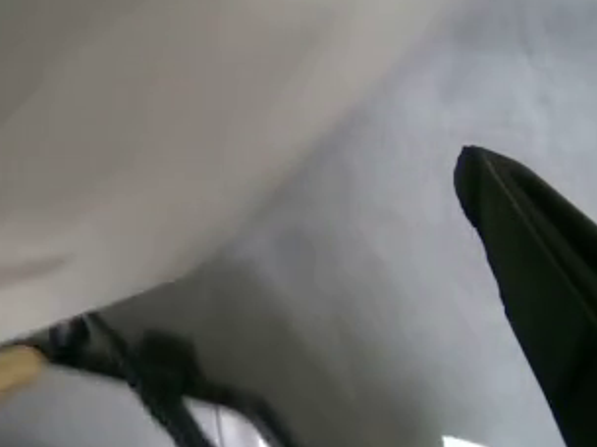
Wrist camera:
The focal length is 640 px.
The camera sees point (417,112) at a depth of 737 millimeters.
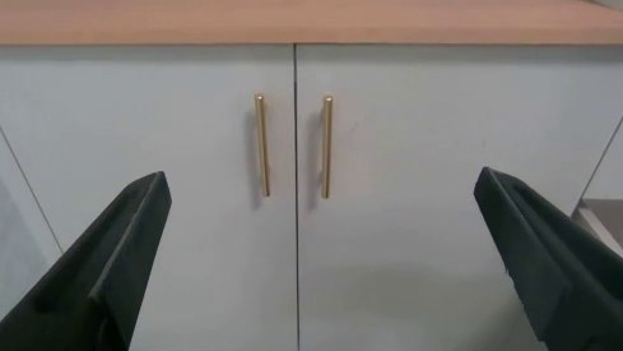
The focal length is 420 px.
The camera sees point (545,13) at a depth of 507 millimeters.
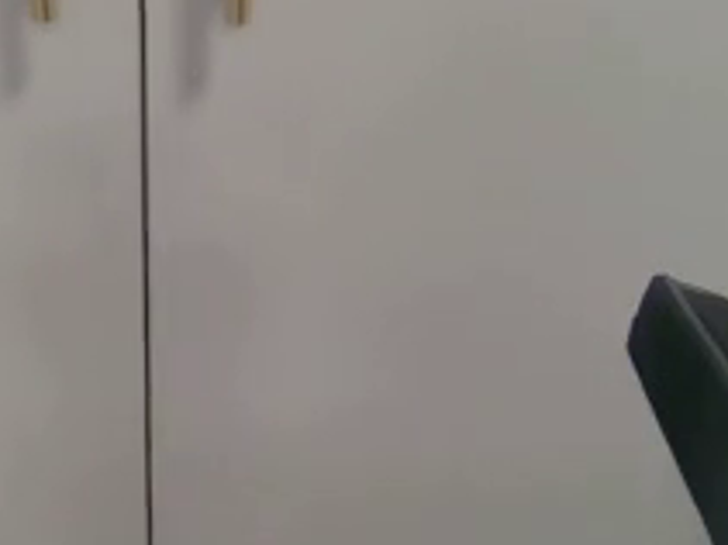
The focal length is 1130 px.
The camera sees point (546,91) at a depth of 536 millimeters.
